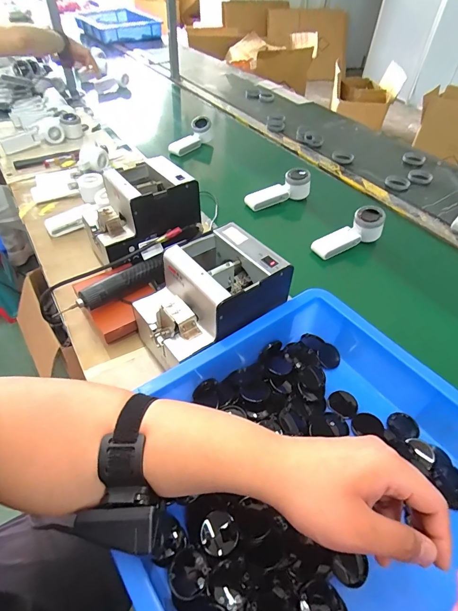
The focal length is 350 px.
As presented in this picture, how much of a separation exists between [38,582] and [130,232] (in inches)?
19.60

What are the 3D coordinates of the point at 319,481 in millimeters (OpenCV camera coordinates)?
(63, 123, 244)

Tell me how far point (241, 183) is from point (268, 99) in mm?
406

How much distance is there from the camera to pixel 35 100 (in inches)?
44.83

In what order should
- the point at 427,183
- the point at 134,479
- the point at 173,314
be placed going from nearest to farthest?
the point at 134,479
the point at 173,314
the point at 427,183

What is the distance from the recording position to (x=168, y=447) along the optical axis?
0.882 feet

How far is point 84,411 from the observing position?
293 millimetres

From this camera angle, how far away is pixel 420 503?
0.248m

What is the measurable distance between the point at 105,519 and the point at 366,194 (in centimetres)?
86.7

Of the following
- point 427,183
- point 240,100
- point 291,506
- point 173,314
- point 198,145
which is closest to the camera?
point 291,506

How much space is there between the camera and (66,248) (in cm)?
70.3

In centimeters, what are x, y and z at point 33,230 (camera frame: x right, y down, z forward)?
(-40.2, -15.3, 72.0)

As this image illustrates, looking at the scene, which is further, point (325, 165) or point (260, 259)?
point (325, 165)

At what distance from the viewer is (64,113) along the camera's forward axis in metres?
1.020

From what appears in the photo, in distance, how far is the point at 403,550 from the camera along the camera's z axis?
231mm

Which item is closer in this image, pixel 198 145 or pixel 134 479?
pixel 134 479

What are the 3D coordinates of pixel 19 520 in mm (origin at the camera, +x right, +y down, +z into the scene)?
(-301, 309, 503)

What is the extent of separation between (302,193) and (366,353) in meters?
0.497

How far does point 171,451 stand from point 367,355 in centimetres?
32.1

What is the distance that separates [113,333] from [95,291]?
0.219 feet

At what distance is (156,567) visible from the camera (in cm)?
33.6

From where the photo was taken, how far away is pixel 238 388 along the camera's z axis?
0.445 metres
